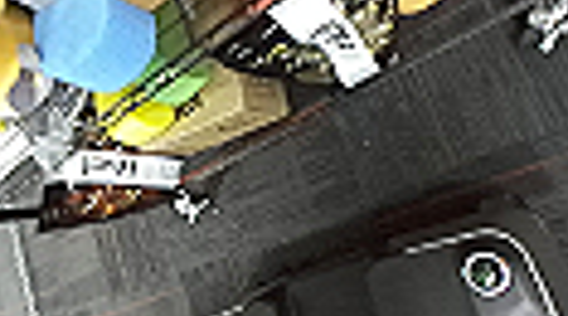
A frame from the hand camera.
distance from camera to the surface at 381,104?
[A] 1546 millimeters [B] 913 millimeters
B
Quick one: depth of the surface at 50,255?
[A] 3359 millimeters [B] 1590 millimeters [C] 7097 millimeters
B
For this image, determine the depth of the surface at 317,255.
[A] 513 millimeters [B] 991 millimeters
B
Report the depth value at the surface at 541,192.
[A] 476 millimeters [B] 751 millimeters
B
The surface at 560,2 — depth?
[A] 474 millimeters [B] 932 millimeters [C] 338 millimeters [D] 664 millimeters
D
distance from camera to the surface at 245,240?
[A] 2193 millimeters [B] 1107 millimeters [C] 559 millimeters [D] 282 millimeters
B
